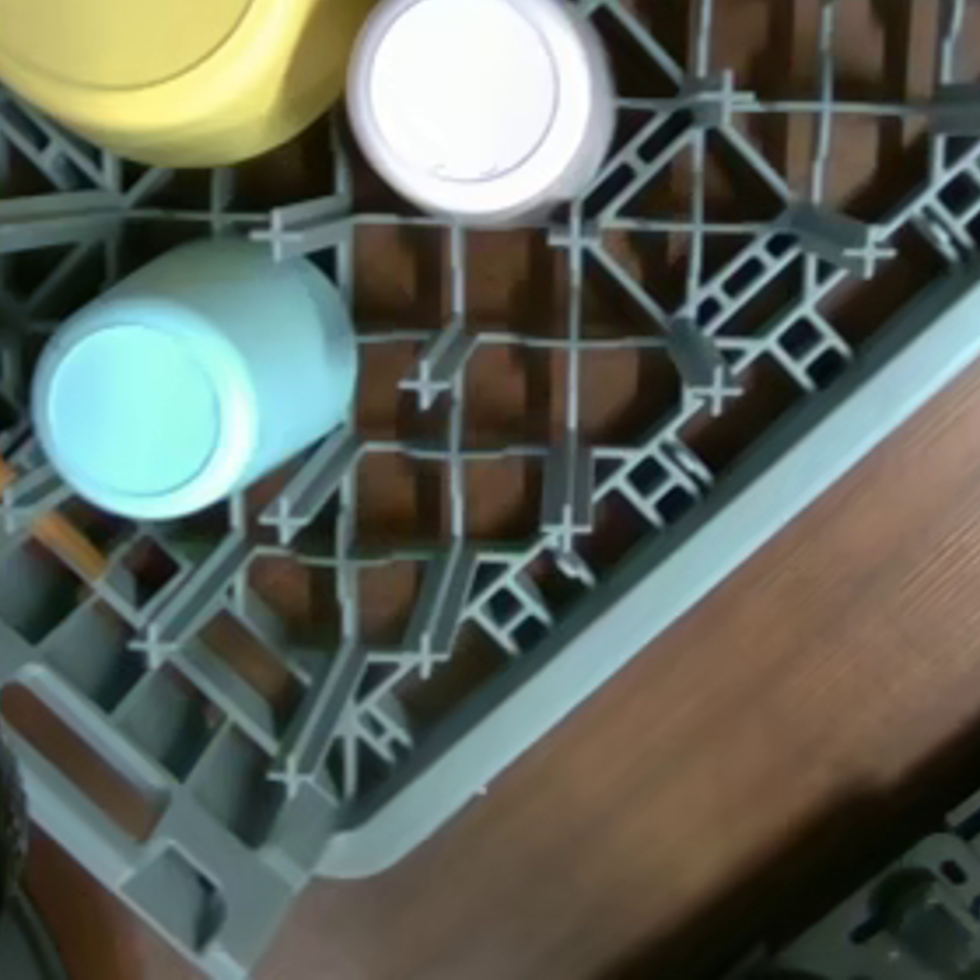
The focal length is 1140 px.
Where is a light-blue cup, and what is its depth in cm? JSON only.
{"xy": [194, 372], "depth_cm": 27.8}
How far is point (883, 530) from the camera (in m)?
0.39
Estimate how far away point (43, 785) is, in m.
0.32
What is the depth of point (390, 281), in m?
0.38
